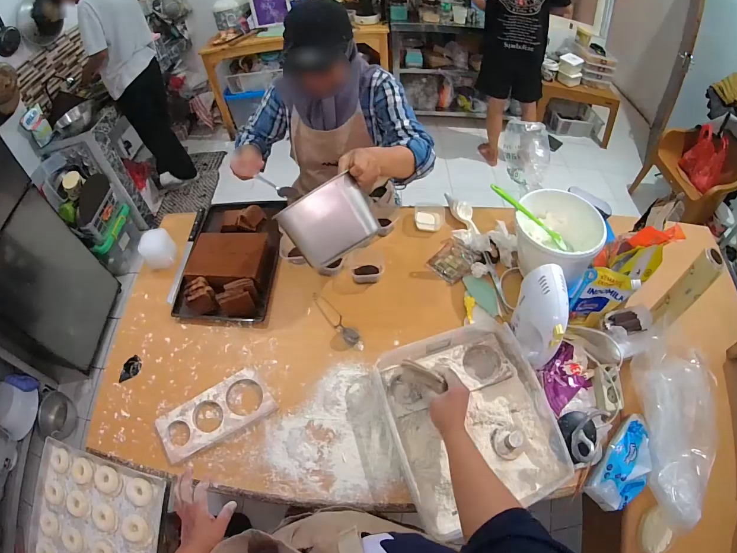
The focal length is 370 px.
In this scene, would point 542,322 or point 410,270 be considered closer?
point 542,322

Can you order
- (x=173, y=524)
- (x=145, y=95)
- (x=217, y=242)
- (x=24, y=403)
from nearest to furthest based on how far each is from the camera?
(x=173, y=524)
(x=217, y=242)
(x=24, y=403)
(x=145, y=95)

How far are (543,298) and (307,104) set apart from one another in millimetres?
720

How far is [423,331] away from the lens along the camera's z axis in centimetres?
75.9

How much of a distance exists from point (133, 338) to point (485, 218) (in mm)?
941

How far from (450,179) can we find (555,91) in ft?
3.423

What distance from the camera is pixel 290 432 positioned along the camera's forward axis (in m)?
0.638

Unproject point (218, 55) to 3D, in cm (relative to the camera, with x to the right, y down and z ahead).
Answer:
(-87.4, -135.4, 178.0)

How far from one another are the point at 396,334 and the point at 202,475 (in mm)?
494

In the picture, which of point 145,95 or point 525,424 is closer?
point 525,424

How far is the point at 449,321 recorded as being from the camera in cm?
77.2

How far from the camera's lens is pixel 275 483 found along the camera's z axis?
1.900 feet

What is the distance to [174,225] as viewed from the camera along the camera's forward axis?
0.926 m

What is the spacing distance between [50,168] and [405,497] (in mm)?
2033

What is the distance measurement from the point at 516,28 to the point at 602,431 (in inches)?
67.48

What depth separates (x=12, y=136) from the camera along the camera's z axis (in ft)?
3.543

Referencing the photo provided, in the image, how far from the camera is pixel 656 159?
5.873ft

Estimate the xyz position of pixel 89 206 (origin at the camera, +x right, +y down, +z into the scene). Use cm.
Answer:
(-136.9, -35.3, 139.4)

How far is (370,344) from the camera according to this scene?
74.8cm

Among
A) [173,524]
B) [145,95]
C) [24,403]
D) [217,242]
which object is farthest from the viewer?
[145,95]

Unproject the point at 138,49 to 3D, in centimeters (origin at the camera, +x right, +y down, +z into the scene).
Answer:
(-111.0, -115.4, 129.0)

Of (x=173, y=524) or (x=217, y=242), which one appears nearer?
(x=173, y=524)

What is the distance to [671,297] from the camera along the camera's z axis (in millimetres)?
603
